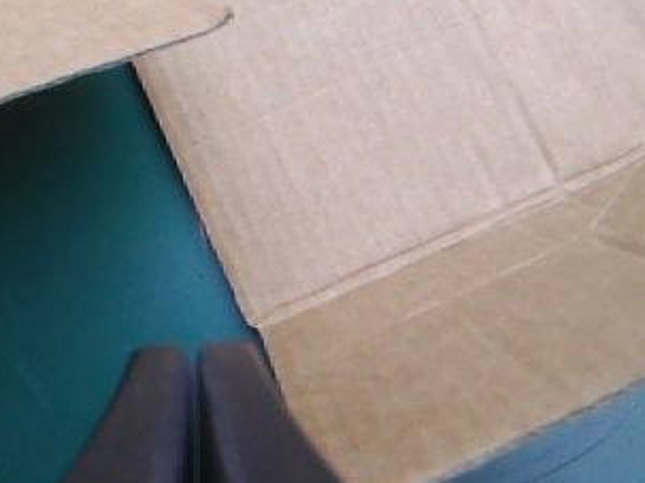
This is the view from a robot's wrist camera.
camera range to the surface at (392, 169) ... 24 cm
